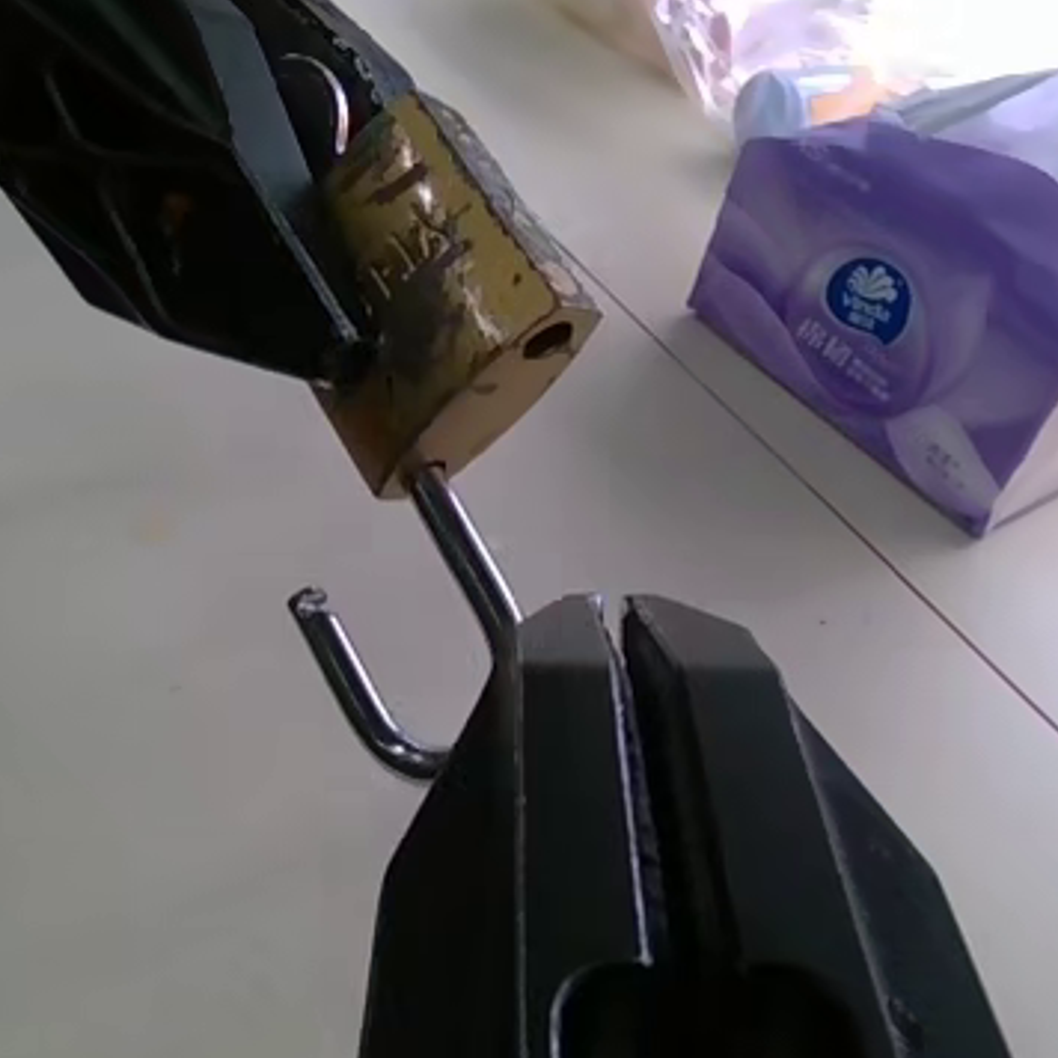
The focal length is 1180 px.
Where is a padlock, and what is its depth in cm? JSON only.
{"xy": [441, 292], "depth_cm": 11.1}
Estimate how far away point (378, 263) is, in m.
0.11
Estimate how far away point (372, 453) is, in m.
0.12
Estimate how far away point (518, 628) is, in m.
0.08
